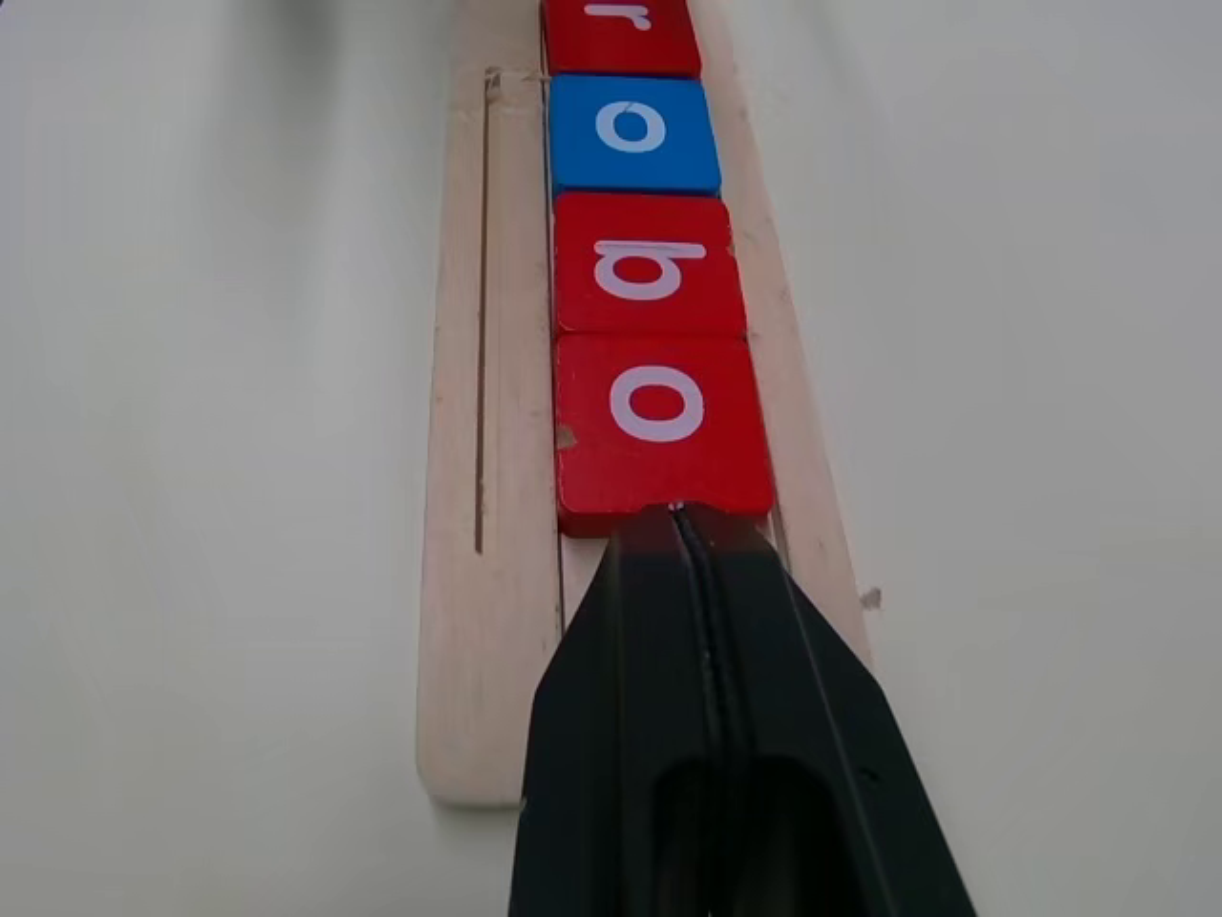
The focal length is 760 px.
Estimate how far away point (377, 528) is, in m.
0.12
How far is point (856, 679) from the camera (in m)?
0.07
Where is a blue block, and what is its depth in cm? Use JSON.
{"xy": [625, 134], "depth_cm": 14.6}
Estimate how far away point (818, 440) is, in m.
0.13
